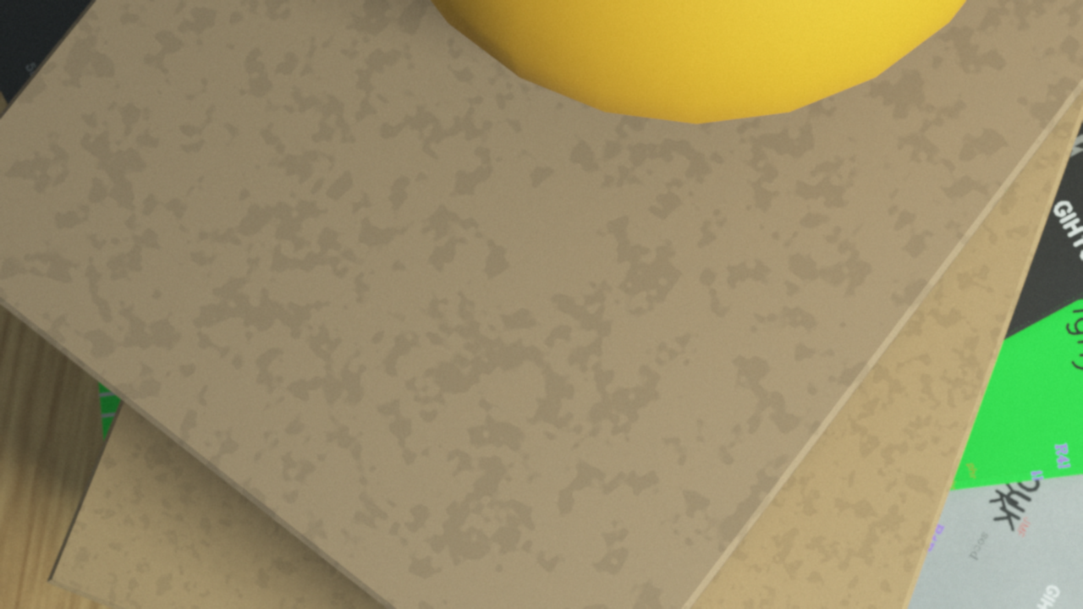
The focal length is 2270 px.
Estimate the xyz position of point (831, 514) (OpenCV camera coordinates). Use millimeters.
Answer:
(42, 30, 325)

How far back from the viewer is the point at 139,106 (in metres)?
0.301

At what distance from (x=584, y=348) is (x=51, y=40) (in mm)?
127

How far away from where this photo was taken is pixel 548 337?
293 mm

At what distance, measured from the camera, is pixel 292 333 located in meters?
0.295

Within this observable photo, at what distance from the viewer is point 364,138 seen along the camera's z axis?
29.8cm

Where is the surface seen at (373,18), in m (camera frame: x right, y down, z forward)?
(-0.022, -0.038, 0.301)

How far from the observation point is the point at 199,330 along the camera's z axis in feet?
0.970

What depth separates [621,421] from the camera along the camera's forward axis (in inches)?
11.45

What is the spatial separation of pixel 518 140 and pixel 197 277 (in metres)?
0.046

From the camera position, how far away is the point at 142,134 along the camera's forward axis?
300 mm

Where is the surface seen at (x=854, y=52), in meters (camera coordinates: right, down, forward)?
(0.034, -0.028, 0.249)

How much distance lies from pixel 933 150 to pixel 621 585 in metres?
0.069

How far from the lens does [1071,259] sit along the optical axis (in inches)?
14.05

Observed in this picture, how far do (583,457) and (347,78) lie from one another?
0.194 feet

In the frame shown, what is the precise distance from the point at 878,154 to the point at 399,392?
0.227 ft

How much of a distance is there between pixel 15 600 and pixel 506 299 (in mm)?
176

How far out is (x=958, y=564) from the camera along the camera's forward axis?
0.394 metres
